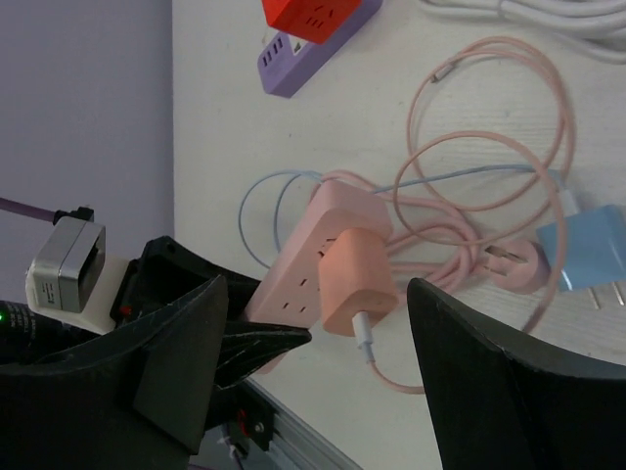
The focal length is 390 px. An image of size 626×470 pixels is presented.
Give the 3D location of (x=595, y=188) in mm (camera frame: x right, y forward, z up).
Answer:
(169, 234, 32)

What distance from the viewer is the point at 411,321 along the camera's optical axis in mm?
145

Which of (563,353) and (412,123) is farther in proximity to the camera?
(412,123)

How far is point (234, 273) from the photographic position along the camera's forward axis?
0.298 meters

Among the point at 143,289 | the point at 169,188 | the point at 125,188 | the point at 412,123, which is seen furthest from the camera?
the point at 169,188

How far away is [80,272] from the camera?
205 millimetres

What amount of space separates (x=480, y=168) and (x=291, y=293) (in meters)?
0.168

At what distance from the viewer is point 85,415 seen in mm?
61

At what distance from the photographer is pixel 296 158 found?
0.447 meters

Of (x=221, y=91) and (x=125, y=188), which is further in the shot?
(x=125, y=188)

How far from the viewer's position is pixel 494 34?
0.270m

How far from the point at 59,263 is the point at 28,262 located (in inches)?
21.38

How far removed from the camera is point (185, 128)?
26.46 inches

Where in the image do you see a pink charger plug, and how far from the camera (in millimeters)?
[358, 280], 184 millimeters

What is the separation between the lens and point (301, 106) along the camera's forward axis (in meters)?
0.433

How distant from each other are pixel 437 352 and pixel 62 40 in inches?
29.54

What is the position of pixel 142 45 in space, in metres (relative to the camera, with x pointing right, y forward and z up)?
(-0.320, 0.682, 0.350)

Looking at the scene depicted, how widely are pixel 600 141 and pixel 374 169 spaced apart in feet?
0.586
